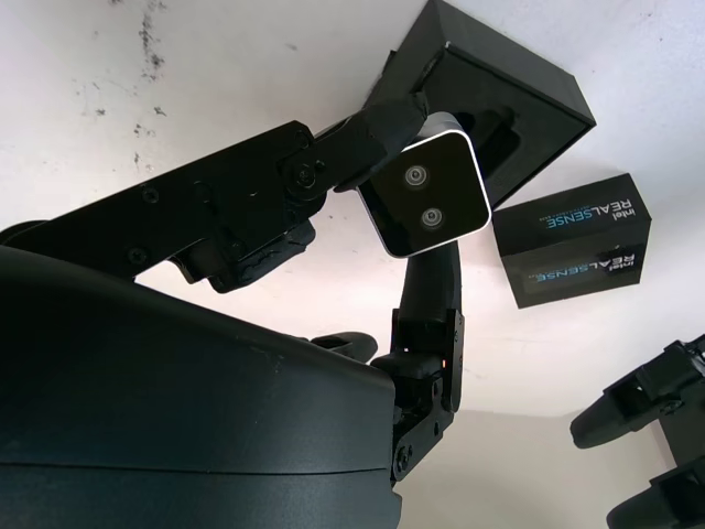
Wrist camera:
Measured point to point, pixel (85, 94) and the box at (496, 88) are 196 mm apart.
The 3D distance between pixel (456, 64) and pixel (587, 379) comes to 668 mm.
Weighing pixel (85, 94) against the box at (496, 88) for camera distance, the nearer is the box at (496, 88).
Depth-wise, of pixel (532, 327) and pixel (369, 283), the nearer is pixel (369, 283).
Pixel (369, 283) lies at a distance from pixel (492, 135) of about 203 mm.
